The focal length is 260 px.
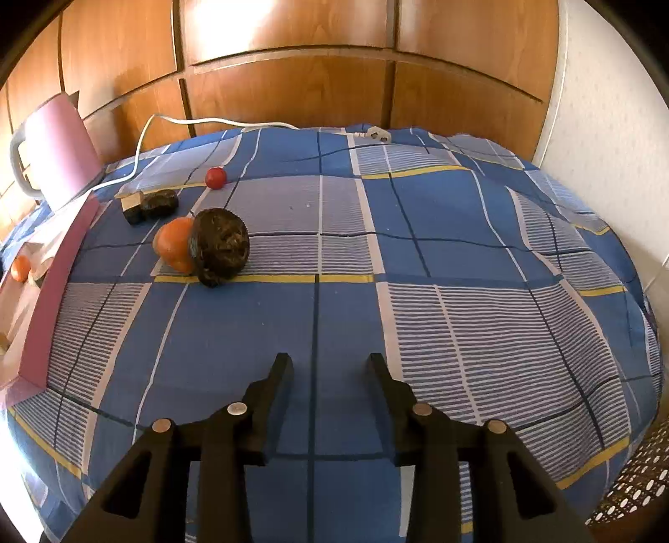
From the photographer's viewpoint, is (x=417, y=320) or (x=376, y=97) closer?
(x=417, y=320)

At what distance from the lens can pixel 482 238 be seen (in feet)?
0.668

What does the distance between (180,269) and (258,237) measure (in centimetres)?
6.7

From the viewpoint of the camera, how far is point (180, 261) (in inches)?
5.98

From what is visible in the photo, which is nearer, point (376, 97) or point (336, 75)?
point (336, 75)

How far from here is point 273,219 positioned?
0.213m

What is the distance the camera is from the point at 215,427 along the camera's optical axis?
6.4 cm

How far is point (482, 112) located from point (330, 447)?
602mm

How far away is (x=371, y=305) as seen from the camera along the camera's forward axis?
153mm

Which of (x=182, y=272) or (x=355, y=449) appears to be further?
(x=182, y=272)

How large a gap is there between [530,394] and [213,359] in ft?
0.607

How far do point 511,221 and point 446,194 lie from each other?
0.254ft

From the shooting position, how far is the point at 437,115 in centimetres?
38.7

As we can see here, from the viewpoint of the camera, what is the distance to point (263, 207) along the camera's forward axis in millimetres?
226

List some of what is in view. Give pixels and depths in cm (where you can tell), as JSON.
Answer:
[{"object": "kettle", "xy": [63, 150]}, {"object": "tomato", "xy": [215, 178], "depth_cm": 24.5}, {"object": "dark fruit", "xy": [222, 247], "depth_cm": 14.4}, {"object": "small orange", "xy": [20, 267]}]

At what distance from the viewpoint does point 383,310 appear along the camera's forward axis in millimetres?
151

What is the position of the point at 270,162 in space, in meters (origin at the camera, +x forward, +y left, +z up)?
(0.293, 0.074, 0.164)

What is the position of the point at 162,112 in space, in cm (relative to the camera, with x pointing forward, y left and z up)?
(34.8, 34.2, 37.0)
